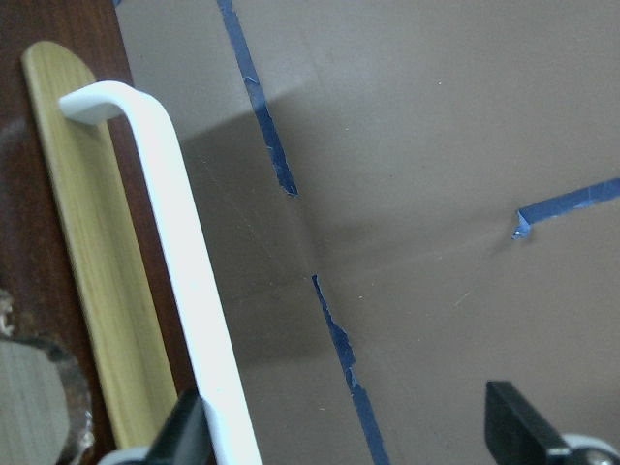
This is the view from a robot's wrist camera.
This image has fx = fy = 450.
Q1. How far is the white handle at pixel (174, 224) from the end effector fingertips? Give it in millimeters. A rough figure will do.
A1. 85 millimeters

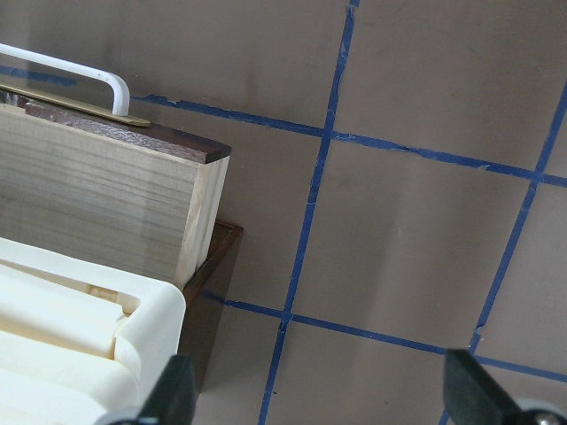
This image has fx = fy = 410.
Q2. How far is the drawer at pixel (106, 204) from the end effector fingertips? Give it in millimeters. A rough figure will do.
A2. 296 millimeters

